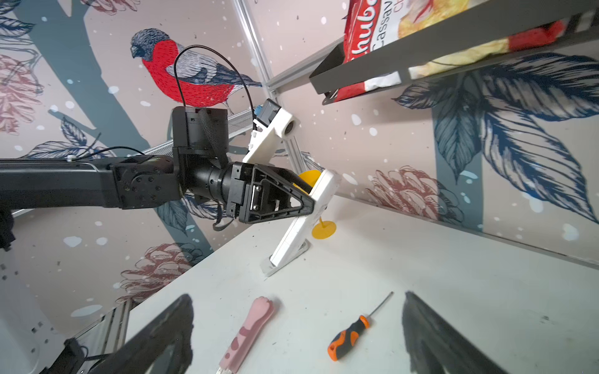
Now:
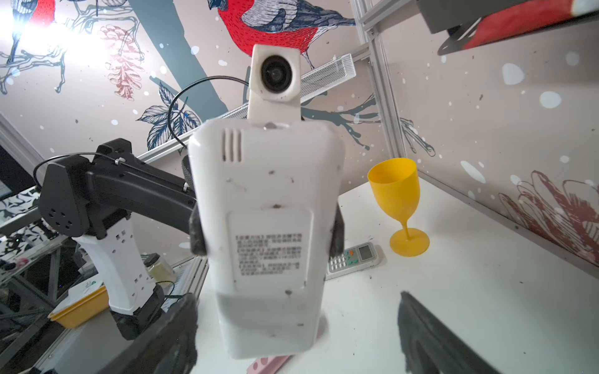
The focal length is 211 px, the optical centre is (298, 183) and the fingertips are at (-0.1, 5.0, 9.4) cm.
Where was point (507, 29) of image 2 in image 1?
[348, 94]
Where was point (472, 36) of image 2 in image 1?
[336, 97]
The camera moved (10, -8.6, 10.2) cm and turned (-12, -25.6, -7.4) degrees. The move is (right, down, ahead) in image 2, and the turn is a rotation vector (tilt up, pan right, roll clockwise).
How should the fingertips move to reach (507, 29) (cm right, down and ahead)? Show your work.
In image 1: (348, 94)
Lens distortion: small, but non-square pixels can throw off triangulation
Estimated depth ~ 16.1 cm
Right of the camera ~ 16.0 cm
Down from the camera ~ -11.1 cm
From the fingertips = (right, down, depth) - fingertips = (16.0, -11.1, 16.1) - (-0.1, 5.0, 9.4) = (16.1, -16.1, 6.7) cm
Would the fingertips close on that exact spot? no
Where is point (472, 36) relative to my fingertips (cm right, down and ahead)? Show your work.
In image 1: (336, 97)
Lens distortion: small, but non-square pixels can throw off triangulation
Estimated depth ~ 19.1 cm
Right of the camera ~ 15.8 cm
Down from the camera ~ -12.6 cm
From the fingertips = (right, down, depth) - fingertips = (15.8, -12.6, 19.1) - (-0.1, 5.0, 9.4) = (15.9, -17.6, 9.7) cm
Would the fingertips close on that exact spot? no
